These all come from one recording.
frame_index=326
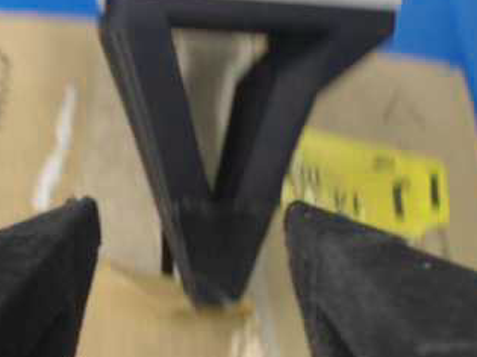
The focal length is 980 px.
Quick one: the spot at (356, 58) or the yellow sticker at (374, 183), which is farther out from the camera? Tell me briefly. Probably the yellow sticker at (374, 183).
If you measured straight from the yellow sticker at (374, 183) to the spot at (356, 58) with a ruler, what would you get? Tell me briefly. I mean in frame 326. Best guess: 0.084 m.
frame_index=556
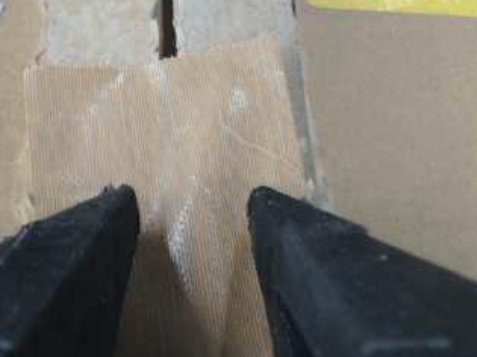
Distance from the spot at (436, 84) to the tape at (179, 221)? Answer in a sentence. It comes to 0.060 m.
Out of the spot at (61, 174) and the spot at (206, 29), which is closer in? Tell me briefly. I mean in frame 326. The spot at (206, 29), by the look of it.
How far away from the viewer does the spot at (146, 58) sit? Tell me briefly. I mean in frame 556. About 0.187 m.
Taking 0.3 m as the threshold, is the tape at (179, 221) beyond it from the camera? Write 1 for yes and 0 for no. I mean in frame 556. 0
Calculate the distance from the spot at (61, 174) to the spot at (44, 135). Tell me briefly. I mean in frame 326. About 0.015 m.
